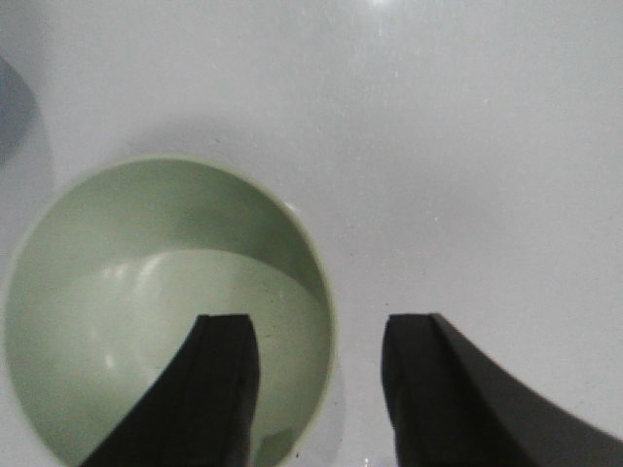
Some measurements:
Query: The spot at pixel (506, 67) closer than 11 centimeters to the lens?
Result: no
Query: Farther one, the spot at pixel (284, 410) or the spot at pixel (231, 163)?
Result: the spot at pixel (231, 163)
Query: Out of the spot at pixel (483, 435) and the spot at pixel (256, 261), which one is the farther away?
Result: the spot at pixel (256, 261)
